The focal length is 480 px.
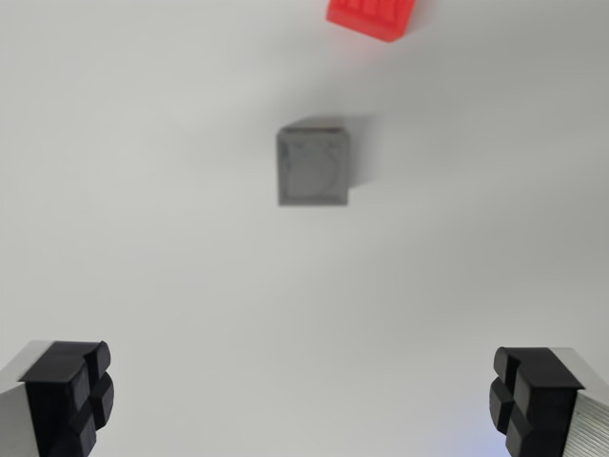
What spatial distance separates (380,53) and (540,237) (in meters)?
0.21

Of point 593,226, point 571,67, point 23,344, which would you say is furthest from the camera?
point 23,344

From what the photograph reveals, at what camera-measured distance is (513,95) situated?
392mm

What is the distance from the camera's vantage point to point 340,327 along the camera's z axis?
45.5cm

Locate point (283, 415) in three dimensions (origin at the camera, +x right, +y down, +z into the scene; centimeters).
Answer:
(-2.9, 18.6, 48.6)

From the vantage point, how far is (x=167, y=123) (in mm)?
401

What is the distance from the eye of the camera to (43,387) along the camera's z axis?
8.9 cm

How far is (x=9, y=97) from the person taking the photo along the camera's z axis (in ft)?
1.30

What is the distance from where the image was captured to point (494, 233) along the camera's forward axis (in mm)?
426

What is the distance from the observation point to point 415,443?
1.621 ft

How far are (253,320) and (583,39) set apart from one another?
363mm

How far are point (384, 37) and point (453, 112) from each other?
86 mm

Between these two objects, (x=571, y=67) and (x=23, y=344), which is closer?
(x=571, y=67)

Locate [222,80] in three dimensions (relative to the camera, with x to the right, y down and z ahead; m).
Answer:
(-0.072, -0.121, 0.390)

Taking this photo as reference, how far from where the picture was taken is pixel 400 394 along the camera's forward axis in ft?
1.56

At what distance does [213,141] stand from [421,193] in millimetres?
182

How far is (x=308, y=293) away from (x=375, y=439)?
175 millimetres

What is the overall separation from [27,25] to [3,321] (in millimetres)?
267

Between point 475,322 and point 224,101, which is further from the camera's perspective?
point 475,322

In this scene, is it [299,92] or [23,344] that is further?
[23,344]

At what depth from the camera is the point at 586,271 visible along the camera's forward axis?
43.7cm

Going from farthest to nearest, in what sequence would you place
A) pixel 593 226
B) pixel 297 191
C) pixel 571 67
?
pixel 593 226 > pixel 571 67 > pixel 297 191

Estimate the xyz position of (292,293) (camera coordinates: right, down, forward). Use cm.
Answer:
(-1.8, 5.9, 44.5)
